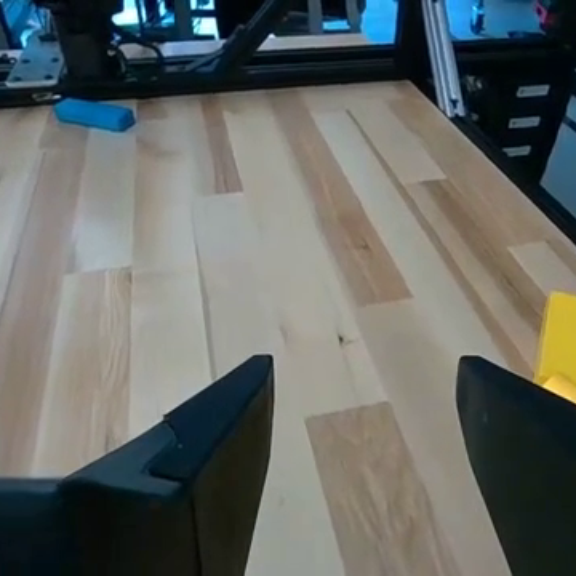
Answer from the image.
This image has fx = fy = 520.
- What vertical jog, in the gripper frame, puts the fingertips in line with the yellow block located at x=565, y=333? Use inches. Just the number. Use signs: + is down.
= 2.7
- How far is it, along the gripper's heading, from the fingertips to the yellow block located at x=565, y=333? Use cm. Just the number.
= 17.4
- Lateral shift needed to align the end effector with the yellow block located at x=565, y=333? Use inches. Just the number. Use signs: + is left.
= -5.1
